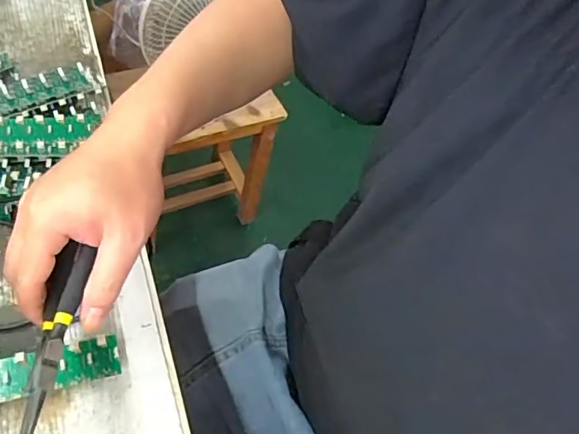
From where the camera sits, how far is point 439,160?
306 millimetres

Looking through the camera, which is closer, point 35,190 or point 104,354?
point 35,190

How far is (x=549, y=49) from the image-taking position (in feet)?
0.845

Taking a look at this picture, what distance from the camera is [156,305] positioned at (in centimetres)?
40.7

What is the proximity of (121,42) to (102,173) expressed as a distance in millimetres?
1005

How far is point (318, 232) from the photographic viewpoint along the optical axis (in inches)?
23.44

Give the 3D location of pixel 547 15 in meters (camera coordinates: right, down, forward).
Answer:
(0.113, -0.093, 0.260)

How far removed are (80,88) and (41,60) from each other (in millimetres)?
91

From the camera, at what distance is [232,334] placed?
20.21 inches

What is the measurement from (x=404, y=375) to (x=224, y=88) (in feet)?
0.757

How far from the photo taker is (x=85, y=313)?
0.291 metres

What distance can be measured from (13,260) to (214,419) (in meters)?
0.289

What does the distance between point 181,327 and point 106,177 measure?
0.265 m

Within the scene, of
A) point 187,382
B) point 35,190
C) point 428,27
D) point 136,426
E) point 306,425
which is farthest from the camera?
point 187,382

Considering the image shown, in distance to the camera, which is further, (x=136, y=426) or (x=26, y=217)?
(x=136, y=426)

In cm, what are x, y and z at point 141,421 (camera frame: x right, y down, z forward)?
(-10.7, 14.5, 36.1)

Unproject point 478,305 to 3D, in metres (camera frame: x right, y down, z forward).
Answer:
(0.090, 0.043, 0.292)

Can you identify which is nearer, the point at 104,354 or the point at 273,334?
the point at 104,354

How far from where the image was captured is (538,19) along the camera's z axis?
0.262m

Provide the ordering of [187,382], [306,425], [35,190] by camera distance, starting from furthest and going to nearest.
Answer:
[187,382] > [306,425] > [35,190]

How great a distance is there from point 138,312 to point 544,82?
0.307 m

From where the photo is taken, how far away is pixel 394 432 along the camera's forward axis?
37.2cm

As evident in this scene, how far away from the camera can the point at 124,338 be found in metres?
0.391
